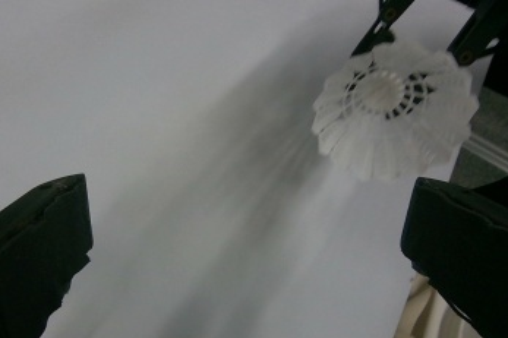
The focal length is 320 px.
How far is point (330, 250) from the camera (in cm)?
22.5
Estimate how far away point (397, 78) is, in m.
0.161
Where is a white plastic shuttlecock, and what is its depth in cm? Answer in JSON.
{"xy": [396, 106], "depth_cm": 16.5}
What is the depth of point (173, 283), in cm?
20.1
